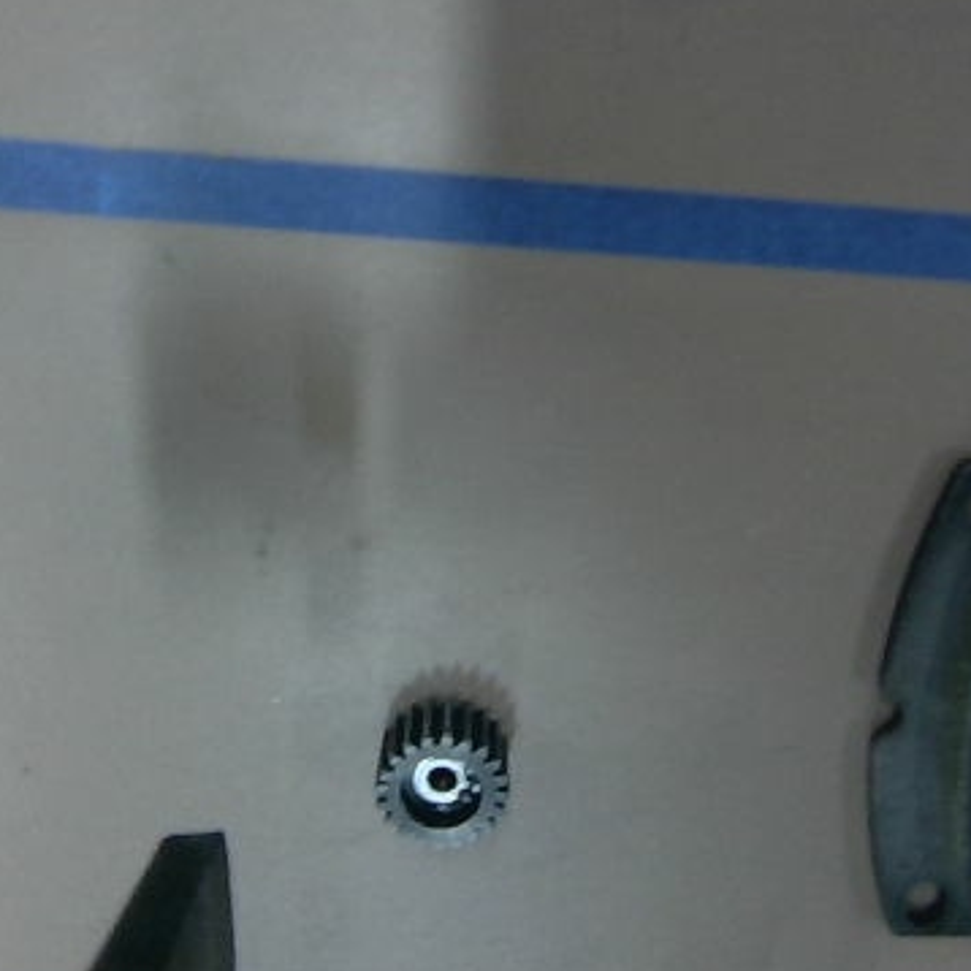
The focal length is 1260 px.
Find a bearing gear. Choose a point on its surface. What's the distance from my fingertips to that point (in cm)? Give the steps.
Where the fingertips would meet: pixel (606, 854), depth ~ 16.0 cm
Bearing gear: pixel (443, 749), depth ~ 20.0 cm
Forward = object depth - fingertip depth = 20.0 - 16.0 = 4.0 cm
Right of the fingertips ~ -2.3 cm
Down from the fingertips ~ -0.2 cm
Straight-line distance = sqrt(forward**2 + right**2 + down**2) = sqrt(4.0**2 + (-2.3)**2 + (-0.2)**2) = 4.6 cm
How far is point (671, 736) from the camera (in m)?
0.213
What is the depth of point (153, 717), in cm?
20.9
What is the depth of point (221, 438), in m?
0.194
